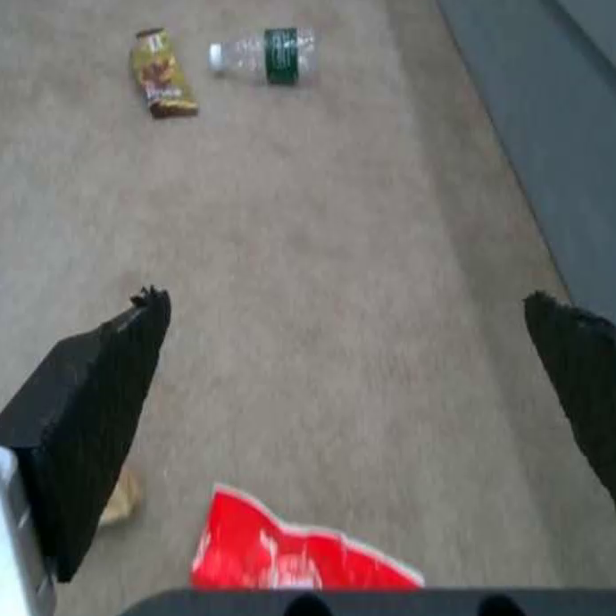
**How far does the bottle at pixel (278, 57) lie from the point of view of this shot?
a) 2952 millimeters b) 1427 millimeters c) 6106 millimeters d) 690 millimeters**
d

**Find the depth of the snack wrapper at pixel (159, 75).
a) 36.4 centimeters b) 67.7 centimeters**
b

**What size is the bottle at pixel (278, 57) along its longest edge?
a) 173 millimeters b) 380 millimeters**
a

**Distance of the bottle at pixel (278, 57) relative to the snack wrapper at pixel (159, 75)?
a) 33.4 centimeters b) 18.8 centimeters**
b

